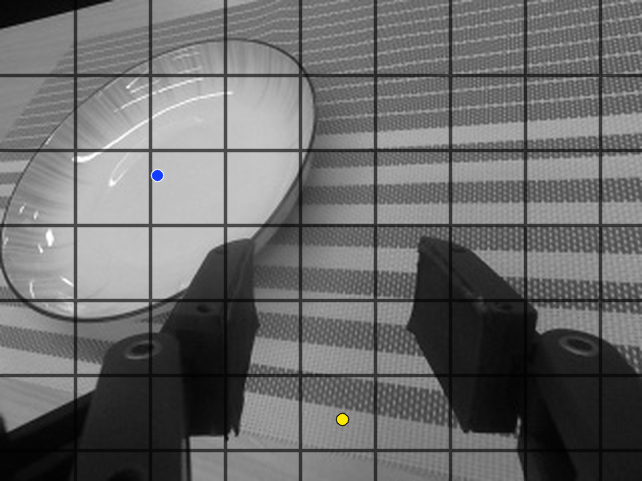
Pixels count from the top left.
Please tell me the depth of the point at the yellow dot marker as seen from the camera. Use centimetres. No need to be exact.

16 centimetres

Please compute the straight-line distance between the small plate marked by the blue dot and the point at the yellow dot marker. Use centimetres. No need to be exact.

18 centimetres

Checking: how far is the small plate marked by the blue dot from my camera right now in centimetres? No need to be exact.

26 centimetres

